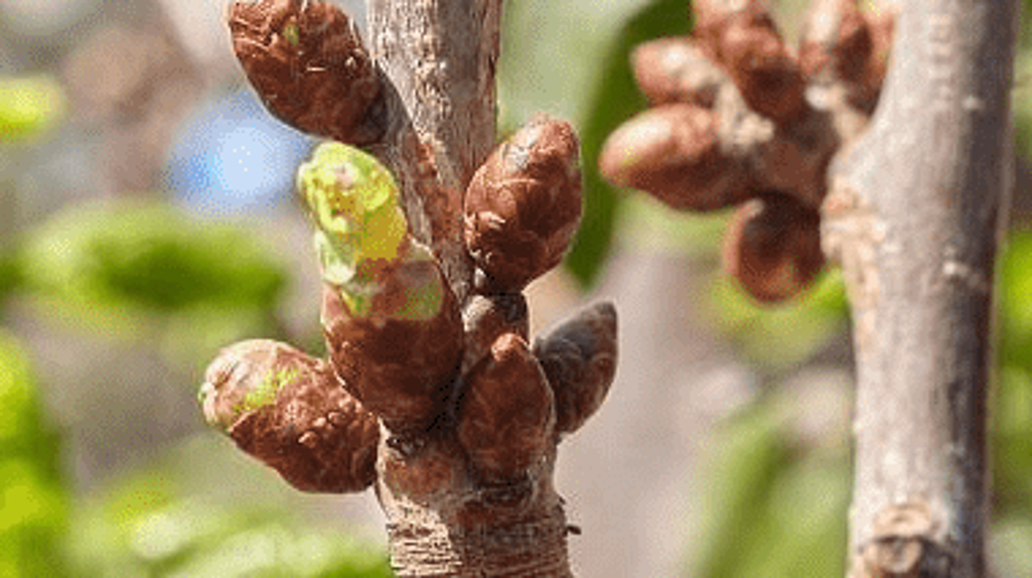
Question: How wide must the gripper open to fit around the brown bud scale at pixel (291,416) (centimetres)? Digits only.
Answer: 0.6

Question: Tell me the actual length of the brown bud scale at pixel (291,416). In centimetres, please. Digits only.
Answer: 1.1

